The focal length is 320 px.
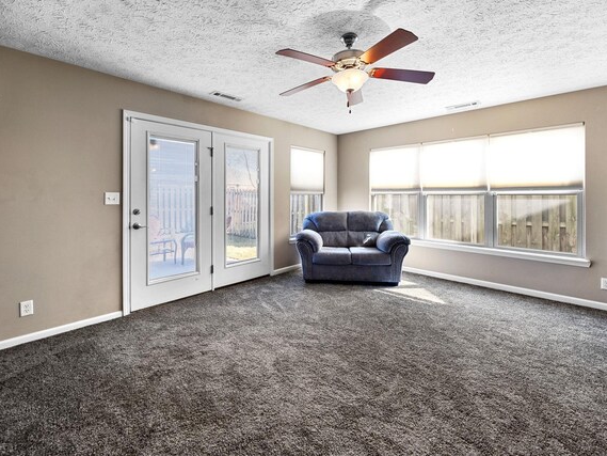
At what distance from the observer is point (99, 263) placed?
128 inches

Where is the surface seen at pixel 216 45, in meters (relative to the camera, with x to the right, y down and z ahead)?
(-0.73, -1.52, 2.68)

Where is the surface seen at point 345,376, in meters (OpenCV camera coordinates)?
(0.29, 1.03, 2.24)

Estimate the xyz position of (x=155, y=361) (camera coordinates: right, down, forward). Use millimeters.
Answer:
(-1124, 1009, 2443)

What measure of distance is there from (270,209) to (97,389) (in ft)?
10.9

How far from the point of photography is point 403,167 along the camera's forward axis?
537 centimetres

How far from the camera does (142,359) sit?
247 centimetres

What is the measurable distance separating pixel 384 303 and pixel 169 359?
2367 mm

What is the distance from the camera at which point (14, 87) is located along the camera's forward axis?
2684mm

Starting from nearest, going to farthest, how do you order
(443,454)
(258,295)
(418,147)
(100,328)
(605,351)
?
1. (443,454)
2. (605,351)
3. (100,328)
4. (258,295)
5. (418,147)

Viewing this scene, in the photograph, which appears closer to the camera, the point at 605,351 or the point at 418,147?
the point at 605,351

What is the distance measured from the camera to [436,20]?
7.62 feet

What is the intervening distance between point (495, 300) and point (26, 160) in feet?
16.5

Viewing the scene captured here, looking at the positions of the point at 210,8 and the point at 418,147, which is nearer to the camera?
the point at 210,8

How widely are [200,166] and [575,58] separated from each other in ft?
12.9

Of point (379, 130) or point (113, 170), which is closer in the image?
point (113, 170)

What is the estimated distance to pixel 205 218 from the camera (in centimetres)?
410

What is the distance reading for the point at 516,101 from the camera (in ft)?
13.6

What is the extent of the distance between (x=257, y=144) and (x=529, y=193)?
3.73 m

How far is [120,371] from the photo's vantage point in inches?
90.5

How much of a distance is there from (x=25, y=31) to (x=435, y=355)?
3.99 metres

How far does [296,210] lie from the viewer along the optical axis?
18.5 ft

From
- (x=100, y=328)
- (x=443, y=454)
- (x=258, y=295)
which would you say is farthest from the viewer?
(x=258, y=295)
